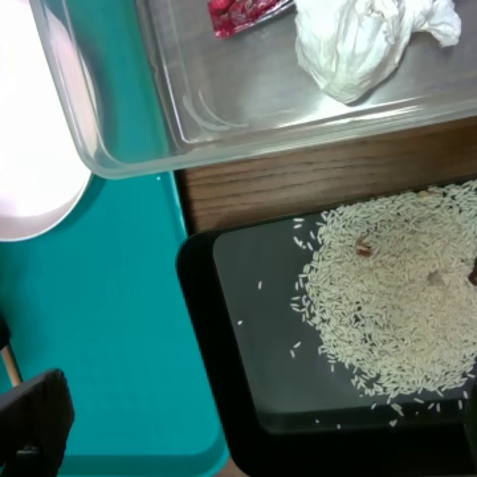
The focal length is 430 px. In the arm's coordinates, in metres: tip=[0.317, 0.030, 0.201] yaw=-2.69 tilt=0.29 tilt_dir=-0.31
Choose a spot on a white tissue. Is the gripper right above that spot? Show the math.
White tissue: at (354, 32)
Where the gripper would land: (332, 220)
Offset right in the image ≈ 0.010 m
Offset up in the image ≈ 0.106 m
Image right, in the arm's axes = (cos(yaw), sin(yaw)) = (cos(-2.69), sin(-2.69)) = (-0.900, -0.436)
Image up, in the arm's axes = (-sin(yaw), cos(yaw)) = (0.436, -0.900)
Move = offset right * image right + offset up * image up = 0.010 * (-0.900, -0.436) + 0.106 * (0.436, -0.900) = (0.037, -0.100) m
New position = tip + move = (0.317, 0.030) + (0.037, -0.100) = (0.354, -0.070) m
Length of the move = sqrt(0.037^2 + (-0.100)^2) = 0.107 m
Lined up (within 0.02 m)? 0.107 >= 0.02, so no
